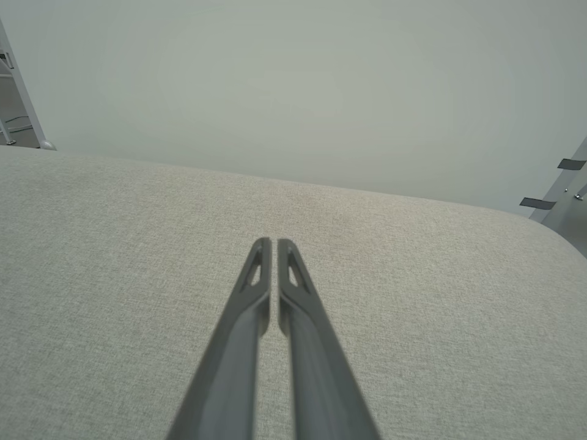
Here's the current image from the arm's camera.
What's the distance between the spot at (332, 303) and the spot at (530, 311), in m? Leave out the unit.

0.195

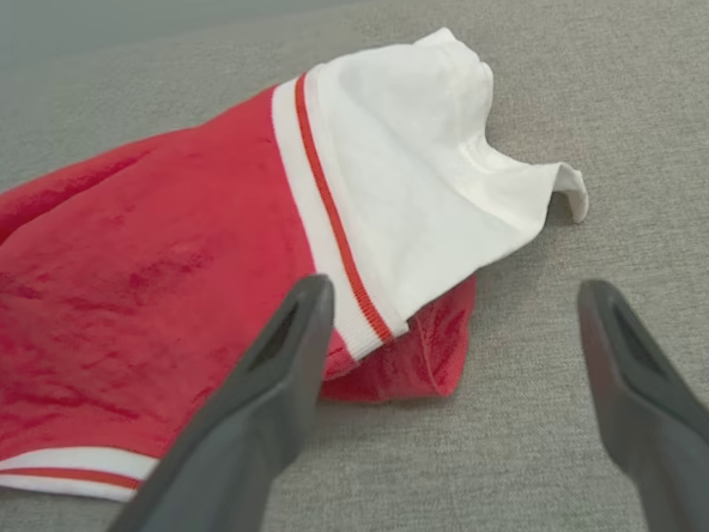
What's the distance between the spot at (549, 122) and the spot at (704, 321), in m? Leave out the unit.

0.116

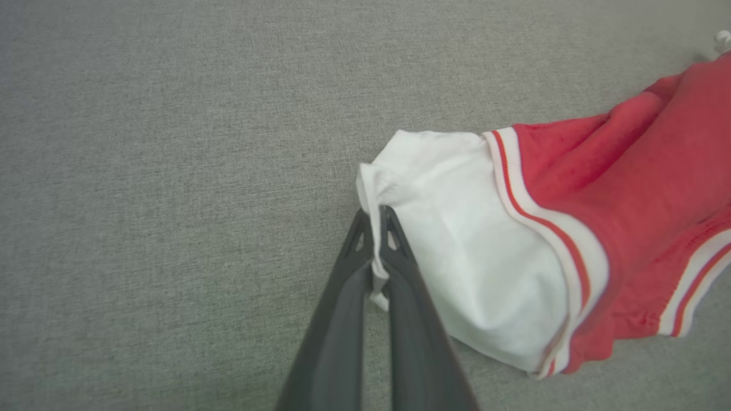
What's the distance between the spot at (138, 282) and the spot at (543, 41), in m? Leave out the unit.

0.309

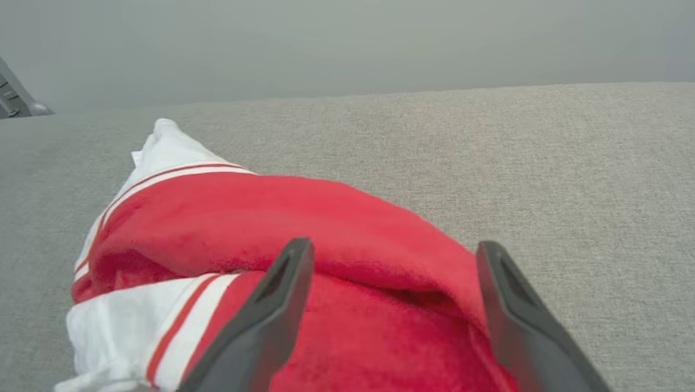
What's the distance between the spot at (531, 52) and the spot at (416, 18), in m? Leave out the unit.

0.163

